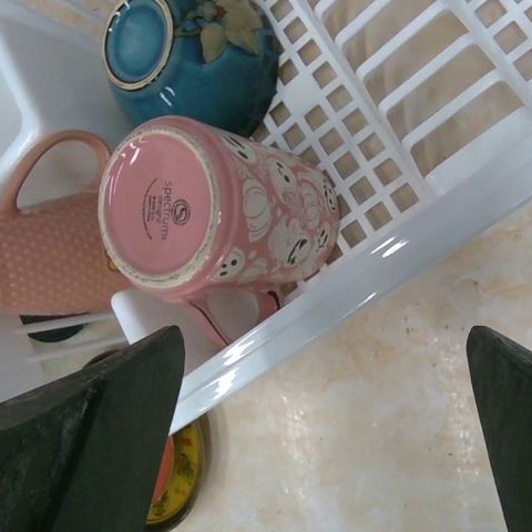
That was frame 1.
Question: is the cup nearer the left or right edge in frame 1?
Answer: left

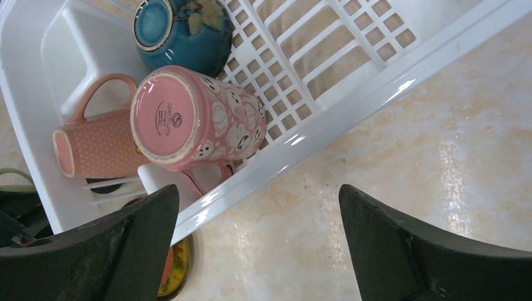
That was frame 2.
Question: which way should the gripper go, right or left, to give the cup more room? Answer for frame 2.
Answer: right

